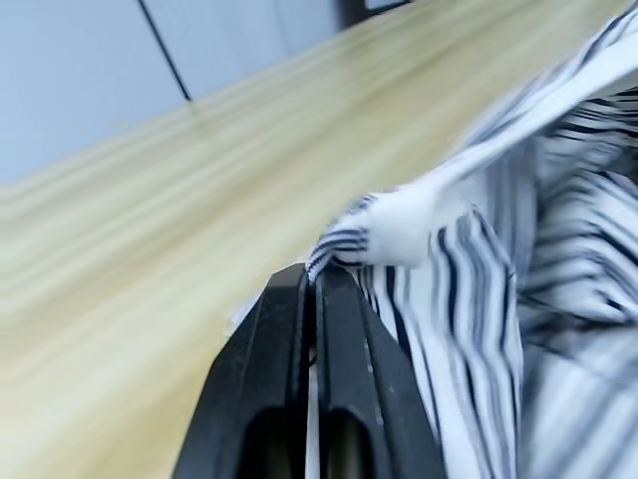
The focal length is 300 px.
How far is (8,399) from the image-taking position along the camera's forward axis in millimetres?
189

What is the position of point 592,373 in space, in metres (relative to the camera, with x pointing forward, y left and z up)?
(0.110, -0.100, -0.043)

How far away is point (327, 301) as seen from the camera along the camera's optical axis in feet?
0.229

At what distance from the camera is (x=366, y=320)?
0.066 m

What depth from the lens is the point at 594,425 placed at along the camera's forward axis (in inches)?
3.87

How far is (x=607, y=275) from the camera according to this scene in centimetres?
13.5

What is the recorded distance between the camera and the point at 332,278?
0.078 meters

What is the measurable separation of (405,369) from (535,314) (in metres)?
0.108

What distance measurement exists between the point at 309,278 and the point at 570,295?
4.89 inches

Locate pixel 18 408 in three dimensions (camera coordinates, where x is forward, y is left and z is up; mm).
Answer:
(182, 186, -95)

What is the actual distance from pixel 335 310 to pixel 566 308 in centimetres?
12.0

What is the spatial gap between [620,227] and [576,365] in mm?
83

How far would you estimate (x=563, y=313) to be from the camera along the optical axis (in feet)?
0.426

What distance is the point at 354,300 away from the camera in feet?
0.233

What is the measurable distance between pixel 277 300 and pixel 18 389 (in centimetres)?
23.7

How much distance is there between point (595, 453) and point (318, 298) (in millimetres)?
105

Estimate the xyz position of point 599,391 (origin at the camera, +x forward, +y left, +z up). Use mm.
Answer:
(105, -98, -48)

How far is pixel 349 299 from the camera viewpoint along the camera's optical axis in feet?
0.232
